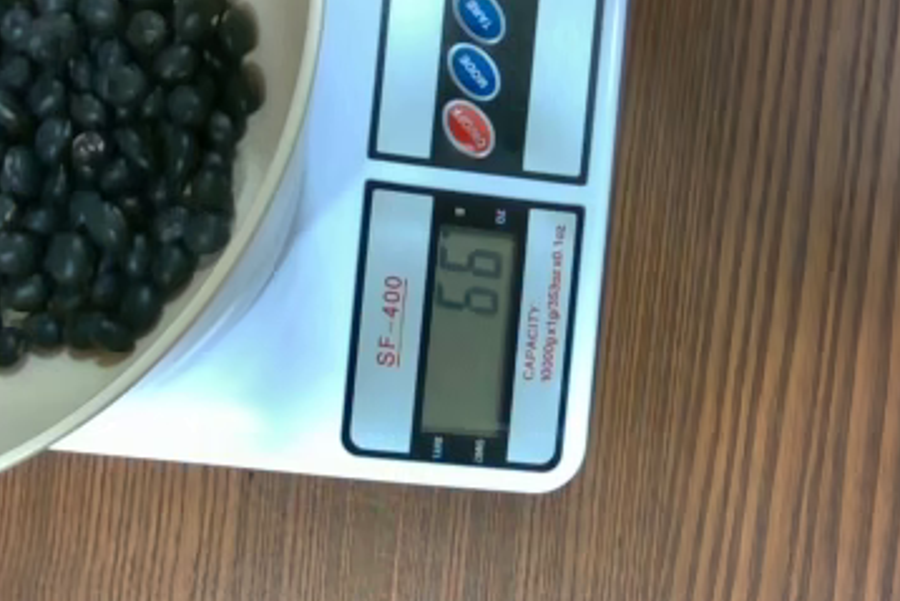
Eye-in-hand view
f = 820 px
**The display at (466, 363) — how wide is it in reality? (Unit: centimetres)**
The real-world width of the display at (466, 363) is close to 2.0 centimetres.

